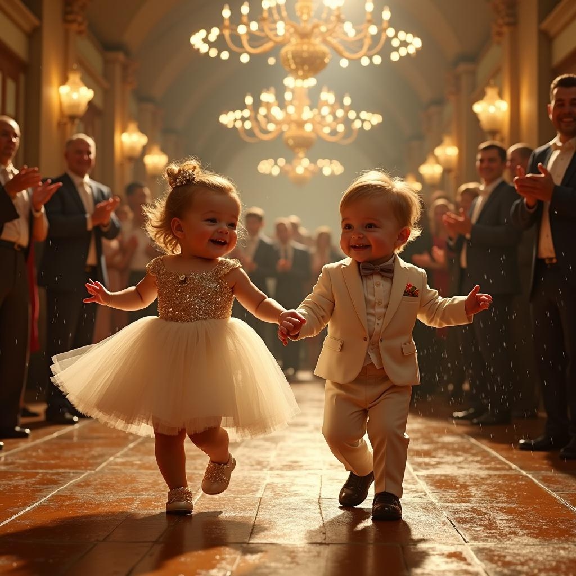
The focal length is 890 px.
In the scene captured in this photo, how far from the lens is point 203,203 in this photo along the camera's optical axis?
125 inches

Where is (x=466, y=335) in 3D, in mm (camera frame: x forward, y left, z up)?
(6234, -1255, -334)

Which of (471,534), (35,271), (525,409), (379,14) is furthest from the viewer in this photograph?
(379,14)

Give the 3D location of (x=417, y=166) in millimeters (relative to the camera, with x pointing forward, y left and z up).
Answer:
(20688, -3023, 2826)

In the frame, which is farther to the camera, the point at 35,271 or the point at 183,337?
the point at 35,271

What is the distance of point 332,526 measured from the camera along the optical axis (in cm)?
283

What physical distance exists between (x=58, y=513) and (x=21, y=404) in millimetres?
2775

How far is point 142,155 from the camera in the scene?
1638 centimetres

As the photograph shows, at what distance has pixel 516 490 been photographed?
3475 mm

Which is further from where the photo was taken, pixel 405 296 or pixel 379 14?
pixel 379 14

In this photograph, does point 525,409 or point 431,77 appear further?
point 431,77

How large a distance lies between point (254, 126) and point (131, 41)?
227cm

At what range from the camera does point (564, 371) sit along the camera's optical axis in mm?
4711

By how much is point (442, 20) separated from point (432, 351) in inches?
269

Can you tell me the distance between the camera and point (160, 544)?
2.59 metres

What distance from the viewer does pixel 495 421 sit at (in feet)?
18.7

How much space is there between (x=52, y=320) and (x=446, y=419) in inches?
110

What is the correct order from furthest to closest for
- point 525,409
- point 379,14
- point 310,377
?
point 379,14 > point 310,377 > point 525,409

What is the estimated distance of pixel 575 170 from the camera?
455cm

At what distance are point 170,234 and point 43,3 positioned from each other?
6.63 metres

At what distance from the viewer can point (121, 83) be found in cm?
1329

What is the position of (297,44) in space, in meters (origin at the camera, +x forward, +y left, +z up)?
(9.63, -0.10, 2.65)

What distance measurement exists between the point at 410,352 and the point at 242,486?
966 mm
